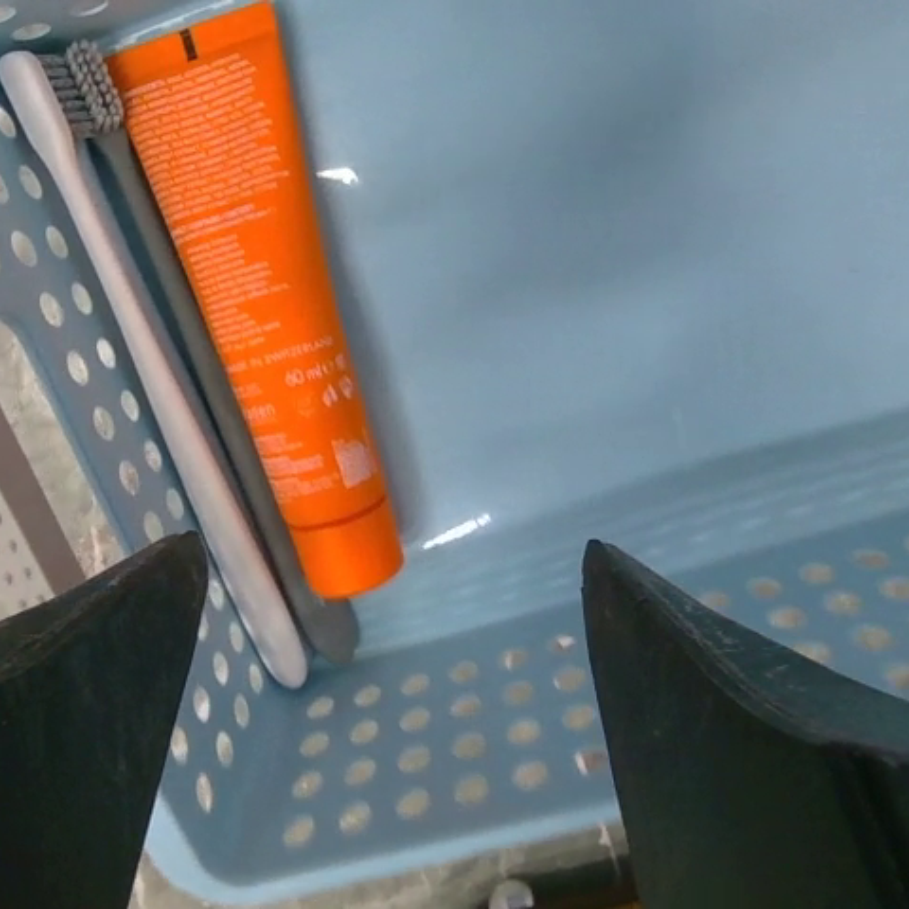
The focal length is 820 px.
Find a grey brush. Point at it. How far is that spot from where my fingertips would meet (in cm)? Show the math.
Where the fingertips would meet: pixel (390, 556), depth ≈ 14.9 cm
Grey brush: pixel (76, 71), depth ≈ 19.2 cm
Ahead = object depth − fingertip depth = 19.2 − 14.9 = 4.3 cm
Right of the fingertips ≈ -7.6 cm
Down from the fingertips ≈ -11.0 cm
Straight-line distance = √(ahead² + right² + down²) = √(4.3² + (-7.6)² + (-11.0)²) = 14.0 cm
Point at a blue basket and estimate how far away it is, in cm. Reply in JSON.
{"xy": [779, 254], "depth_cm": 22.0}
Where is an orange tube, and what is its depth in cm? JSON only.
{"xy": [205, 84], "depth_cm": 19.7}
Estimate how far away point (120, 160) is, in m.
0.21
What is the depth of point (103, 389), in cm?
20.6
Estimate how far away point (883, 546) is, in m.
0.23
